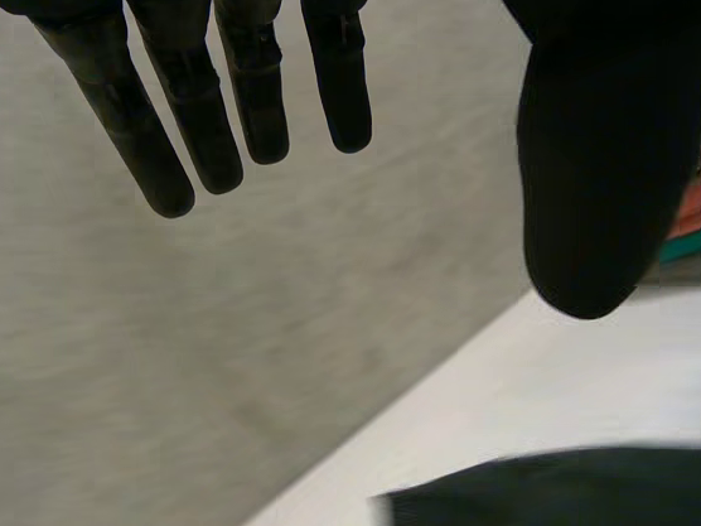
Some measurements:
With pixel (37, 170) set to zero depth, pixel (434, 188) sits at 25.9 centimeters.
Measured from the camera, pixel (93, 228) is 55.8 centimeters away.
For pixel (274, 485) versus pixel (627, 396), the deeper object is pixel (274, 485).
